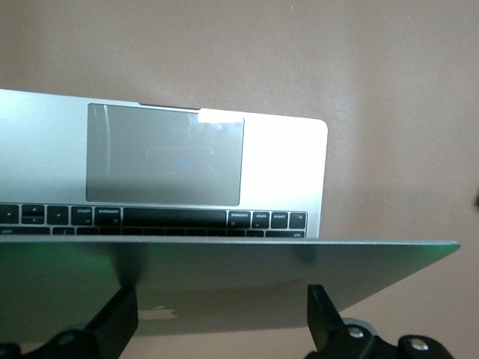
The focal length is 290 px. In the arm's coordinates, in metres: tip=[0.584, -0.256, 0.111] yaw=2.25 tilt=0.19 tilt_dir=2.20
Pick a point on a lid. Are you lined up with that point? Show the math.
Lid: at (225, 281)
Spot straight below the gripper: (223, 290)
Offset right in the image ≈ 0.000 m
Offset up in the image ≈ 0.010 m
Image right, in the arm's axes = (cos(yaw), sin(yaw)) = (cos(2.25), sin(2.25)) = (-0.628, 0.778)
Image up, in the arm's axes = (-sin(yaw), cos(yaw)) = (-0.778, -0.628)
Move = offset right × image right + offset up × image up = 0.000 × (-0.628, 0.778) + 0.010 × (-0.778, -0.628) = (-0.008, -0.006) m
Goal = tip + move = (0.584, -0.256) + (-0.008, -0.006) = (0.576, -0.262) m
Length of the move = √((-0.008)² + (-0.006)²) = 0.010 m
Lined up (within 0.02 m)? 0.010 < 0.02, so yes
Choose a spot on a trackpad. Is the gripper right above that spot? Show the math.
Trackpad: at (164, 153)
Spot straight below the gripper: (223, 290)
Offset right in the image ≈ -0.038 m
Offset up in the image ≈ 0.081 m
Image right, in the arm's axes = (cos(yaw), sin(yaw)) = (cos(2.25), sin(2.25)) = (-0.628, 0.778)
Image up, in the arm's axes = (-sin(yaw), cos(yaw)) = (-0.778, -0.628)
Move = offset right × image right + offset up × image up = -0.038 × (-0.628, 0.778) + 0.081 × (-0.778, -0.628) = (-0.039, -0.080) m
Goal = tip + move = (0.584, -0.256) + (-0.039, -0.080) = (0.545, -0.336) m
Length of the move = √((-0.039)² + (-0.080)²) = 0.089 m
Lined up (within 0.02 m)? 0.089 ≥ 0.02, so no
